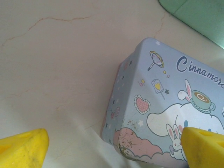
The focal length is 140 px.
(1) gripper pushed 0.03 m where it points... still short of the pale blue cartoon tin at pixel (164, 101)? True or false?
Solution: True.
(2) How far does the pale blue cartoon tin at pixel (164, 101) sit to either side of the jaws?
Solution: Right: 0.053 m.
